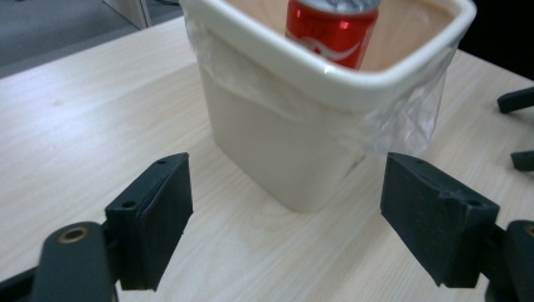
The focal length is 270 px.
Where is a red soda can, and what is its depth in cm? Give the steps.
Position in the image: (330, 24)
Endpoints: (286, 34), (370, 34)
Size in the image = 370 − 286 = 84 px
Real size ≈ 5.1 cm
Depth = focal length × real size / size in the image = 270 × 5.1 / 84 = 16.4 cm
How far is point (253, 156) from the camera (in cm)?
23.1
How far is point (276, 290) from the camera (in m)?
0.203
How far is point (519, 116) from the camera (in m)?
0.349
